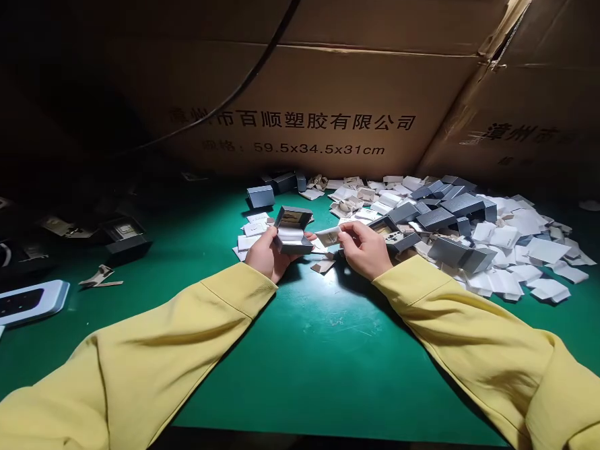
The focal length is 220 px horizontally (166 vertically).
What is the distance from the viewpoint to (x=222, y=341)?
9.91 inches

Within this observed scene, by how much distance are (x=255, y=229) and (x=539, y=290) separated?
0.471 meters

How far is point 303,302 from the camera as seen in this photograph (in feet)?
1.027

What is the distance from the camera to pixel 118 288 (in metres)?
0.347

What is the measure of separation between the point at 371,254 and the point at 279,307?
16.2 centimetres

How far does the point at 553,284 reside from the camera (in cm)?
30.1

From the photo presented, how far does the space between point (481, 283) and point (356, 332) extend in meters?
0.216

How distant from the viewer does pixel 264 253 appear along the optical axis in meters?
0.291

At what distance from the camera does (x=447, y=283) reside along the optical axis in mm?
261

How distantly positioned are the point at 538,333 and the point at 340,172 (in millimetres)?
475

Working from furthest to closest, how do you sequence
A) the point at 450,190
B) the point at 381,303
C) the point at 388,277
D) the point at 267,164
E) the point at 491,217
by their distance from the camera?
the point at 267,164, the point at 450,190, the point at 491,217, the point at 381,303, the point at 388,277

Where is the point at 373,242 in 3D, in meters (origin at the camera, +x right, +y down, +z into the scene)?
(0.102, 0.033, 0.292)

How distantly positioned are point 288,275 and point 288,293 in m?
0.035

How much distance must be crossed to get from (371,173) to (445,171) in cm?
16.7

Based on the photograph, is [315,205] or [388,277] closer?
[388,277]

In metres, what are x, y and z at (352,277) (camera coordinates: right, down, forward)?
(0.085, 0.113, 0.344)

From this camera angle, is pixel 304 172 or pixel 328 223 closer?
pixel 328 223

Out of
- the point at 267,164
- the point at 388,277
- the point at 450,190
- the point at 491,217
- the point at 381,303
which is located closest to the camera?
the point at 388,277

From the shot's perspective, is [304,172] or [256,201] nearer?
[256,201]

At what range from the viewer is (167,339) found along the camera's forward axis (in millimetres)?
227

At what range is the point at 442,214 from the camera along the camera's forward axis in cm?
35.4

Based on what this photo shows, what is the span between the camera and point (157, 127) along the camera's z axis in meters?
0.431

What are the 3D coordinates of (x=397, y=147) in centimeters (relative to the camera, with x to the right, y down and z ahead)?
(21.4, -22.5, 44.9)
